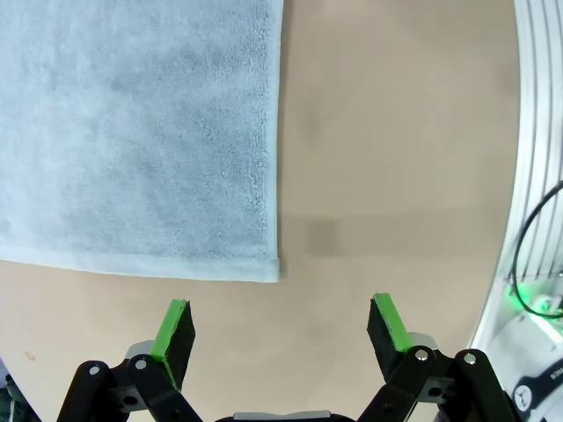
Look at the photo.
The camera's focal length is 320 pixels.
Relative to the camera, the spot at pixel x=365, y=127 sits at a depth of 0.184 meters.
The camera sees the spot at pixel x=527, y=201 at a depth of 0.324 meters.
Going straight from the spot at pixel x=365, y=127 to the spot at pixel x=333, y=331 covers 0.151 meters.
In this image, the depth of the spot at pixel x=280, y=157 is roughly 0.194 meters.
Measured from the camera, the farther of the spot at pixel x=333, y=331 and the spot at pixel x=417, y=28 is the spot at pixel x=333, y=331.
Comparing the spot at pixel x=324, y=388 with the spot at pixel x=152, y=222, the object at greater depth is the spot at pixel x=324, y=388.
